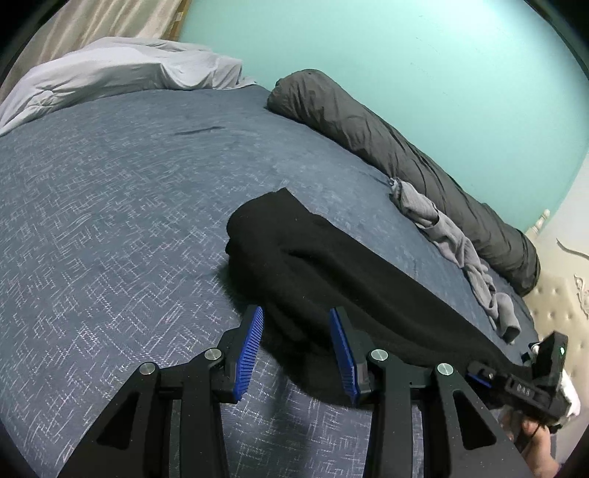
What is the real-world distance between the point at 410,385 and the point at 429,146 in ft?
4.100

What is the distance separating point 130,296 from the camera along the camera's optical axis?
139 mm

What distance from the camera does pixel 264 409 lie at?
0.453 feet

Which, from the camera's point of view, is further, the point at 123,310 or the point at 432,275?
the point at 432,275

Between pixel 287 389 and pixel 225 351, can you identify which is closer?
pixel 225 351

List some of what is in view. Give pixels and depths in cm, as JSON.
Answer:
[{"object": "blue patterned bedspread", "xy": [110, 220], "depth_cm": 16.8}]

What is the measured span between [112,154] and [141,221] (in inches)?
6.31

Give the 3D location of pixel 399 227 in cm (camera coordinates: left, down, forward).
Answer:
(-25.8, -5.7, 51.7)

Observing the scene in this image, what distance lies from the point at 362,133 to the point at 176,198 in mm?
770

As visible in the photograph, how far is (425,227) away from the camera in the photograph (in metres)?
0.596

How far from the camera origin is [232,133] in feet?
1.518

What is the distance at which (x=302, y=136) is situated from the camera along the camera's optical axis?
68.7 cm

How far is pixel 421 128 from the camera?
2.976 ft

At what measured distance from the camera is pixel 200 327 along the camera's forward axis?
0.159 m

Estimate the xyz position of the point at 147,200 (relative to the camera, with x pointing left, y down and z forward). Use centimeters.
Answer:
(16.4, -5.6, 21.1)

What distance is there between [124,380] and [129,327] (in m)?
0.041

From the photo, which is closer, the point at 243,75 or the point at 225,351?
the point at 225,351

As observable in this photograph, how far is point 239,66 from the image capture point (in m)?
0.806
